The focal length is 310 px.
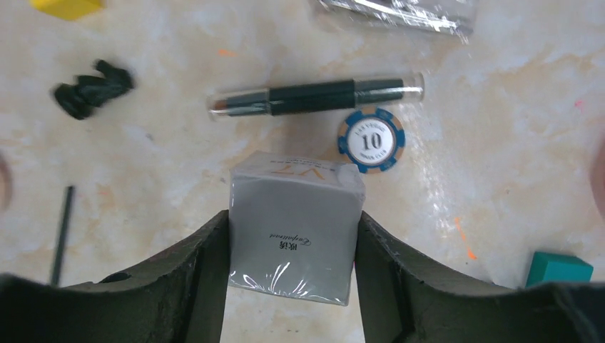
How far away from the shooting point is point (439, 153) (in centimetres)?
18.4

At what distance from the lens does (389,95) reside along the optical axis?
0.573 feet

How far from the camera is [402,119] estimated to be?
0.600 ft

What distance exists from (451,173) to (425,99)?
0.047 m

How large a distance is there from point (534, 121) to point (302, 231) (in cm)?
15.1

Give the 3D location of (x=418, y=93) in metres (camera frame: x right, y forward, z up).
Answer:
(0.067, 0.179, 0.046)

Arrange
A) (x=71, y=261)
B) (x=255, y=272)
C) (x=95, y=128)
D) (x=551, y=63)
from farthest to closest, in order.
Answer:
(x=71, y=261), (x=95, y=128), (x=551, y=63), (x=255, y=272)

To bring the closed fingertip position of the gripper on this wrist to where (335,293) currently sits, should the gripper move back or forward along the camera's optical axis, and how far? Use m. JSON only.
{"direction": "back", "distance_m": 0.018}

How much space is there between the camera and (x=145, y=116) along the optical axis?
0.201m

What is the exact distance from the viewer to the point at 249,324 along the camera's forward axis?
0.223 metres

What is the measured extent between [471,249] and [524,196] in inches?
1.75

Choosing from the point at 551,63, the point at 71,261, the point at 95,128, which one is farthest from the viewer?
the point at 71,261

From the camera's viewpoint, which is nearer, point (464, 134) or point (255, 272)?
point (255, 272)

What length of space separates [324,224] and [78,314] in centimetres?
9.0

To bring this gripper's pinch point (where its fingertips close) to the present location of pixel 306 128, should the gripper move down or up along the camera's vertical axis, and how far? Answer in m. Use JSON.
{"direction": "up", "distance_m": 0.048}

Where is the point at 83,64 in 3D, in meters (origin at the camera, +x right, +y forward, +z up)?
(-0.144, 0.200, 0.071)

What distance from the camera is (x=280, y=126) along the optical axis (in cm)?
19.2

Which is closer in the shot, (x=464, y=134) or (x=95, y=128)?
(x=464, y=134)

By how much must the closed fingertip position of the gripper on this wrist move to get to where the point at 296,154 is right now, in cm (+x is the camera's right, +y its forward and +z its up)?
(0.0, 4.5, 3.2)

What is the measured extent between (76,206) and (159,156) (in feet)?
0.253

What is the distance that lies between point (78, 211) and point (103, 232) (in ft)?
0.077

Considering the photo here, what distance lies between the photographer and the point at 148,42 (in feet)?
0.630

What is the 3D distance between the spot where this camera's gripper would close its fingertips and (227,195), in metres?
0.073

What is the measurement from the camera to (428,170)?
0.187 metres

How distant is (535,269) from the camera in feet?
0.612

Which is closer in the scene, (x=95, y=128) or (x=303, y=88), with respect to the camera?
(x=303, y=88)

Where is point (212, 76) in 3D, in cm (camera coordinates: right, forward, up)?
(-5.6, 19.1, 6.0)
